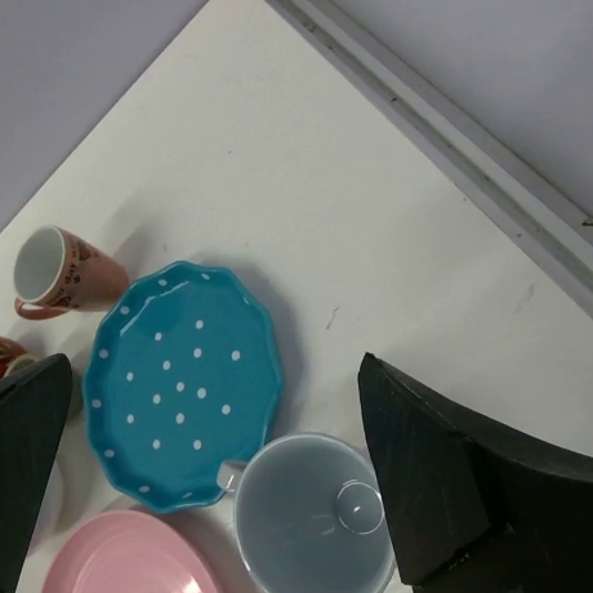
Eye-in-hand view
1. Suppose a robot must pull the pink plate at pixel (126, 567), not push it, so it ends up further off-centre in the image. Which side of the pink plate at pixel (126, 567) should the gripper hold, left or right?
left
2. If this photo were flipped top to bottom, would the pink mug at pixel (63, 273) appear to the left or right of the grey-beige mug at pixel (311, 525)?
left
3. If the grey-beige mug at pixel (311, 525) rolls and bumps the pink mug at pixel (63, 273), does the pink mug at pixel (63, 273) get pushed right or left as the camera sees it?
left
